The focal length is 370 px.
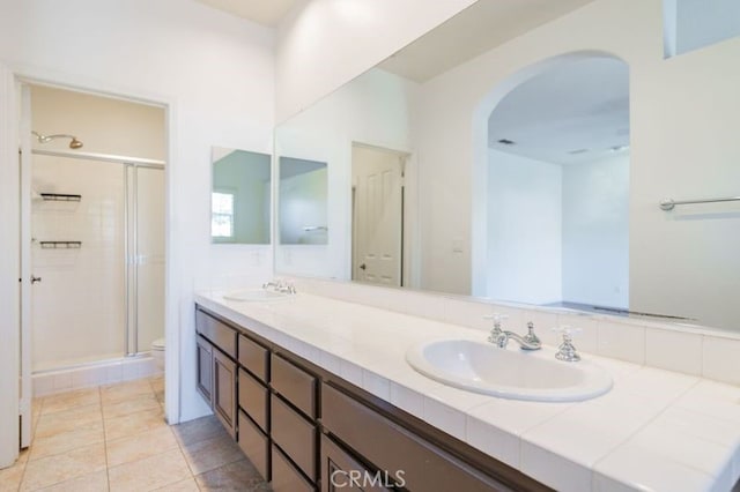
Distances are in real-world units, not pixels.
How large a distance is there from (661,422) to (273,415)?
1218 mm

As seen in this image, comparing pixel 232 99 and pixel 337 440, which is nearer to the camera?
pixel 337 440

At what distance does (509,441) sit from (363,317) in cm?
105

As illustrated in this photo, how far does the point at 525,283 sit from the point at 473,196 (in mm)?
418

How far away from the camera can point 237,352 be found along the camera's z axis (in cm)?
174

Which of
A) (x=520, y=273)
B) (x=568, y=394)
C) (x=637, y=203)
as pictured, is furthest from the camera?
(x=520, y=273)

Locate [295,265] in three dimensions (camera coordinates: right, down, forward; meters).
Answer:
(-0.51, 0.13, 2.58)

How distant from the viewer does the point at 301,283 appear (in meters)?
2.47

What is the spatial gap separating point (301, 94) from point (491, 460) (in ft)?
7.59

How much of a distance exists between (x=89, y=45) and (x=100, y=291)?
2.23 m

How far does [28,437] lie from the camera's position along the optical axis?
2.02m

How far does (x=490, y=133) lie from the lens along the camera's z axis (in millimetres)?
1490

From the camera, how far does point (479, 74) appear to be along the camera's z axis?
4.86 ft

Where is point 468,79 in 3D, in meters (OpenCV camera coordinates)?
(0.40, -0.68, 1.52)

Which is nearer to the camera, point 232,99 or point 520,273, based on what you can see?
point 520,273

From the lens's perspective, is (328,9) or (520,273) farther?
(328,9)

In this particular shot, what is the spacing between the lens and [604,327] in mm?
1055

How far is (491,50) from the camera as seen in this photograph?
142cm

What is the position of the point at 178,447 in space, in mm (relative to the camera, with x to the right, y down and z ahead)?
(-1055, 1113, 2066)

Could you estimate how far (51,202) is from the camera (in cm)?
321

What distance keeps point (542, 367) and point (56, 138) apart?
375 cm

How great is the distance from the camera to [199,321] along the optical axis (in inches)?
90.5

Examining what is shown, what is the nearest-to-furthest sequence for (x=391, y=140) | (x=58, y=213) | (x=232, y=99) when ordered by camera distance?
(x=391, y=140) → (x=232, y=99) → (x=58, y=213)
